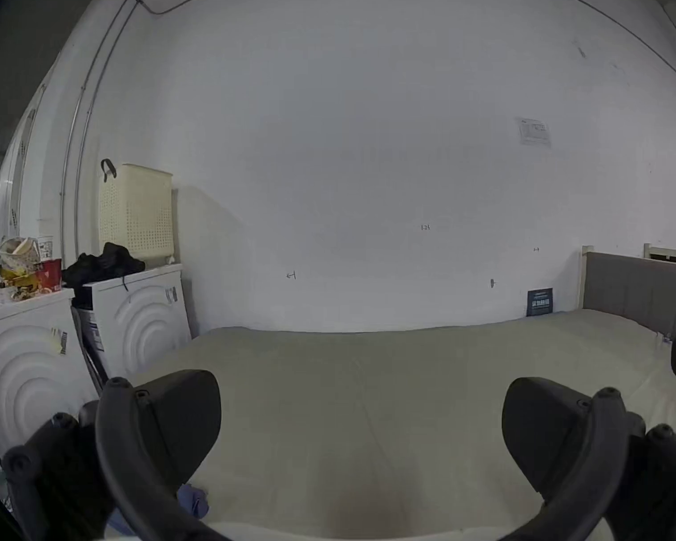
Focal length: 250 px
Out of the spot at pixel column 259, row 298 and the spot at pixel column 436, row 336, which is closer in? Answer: the spot at pixel column 436, row 336
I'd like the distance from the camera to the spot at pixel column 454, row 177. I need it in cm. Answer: 103.7 centimeters
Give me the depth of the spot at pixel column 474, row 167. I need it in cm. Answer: 101.3 centimeters
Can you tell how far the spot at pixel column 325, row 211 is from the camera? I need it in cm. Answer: 115.4 centimeters
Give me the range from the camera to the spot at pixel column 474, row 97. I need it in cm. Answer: 95.1 centimeters
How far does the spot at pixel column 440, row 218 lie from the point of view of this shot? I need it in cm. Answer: 107.5 centimeters
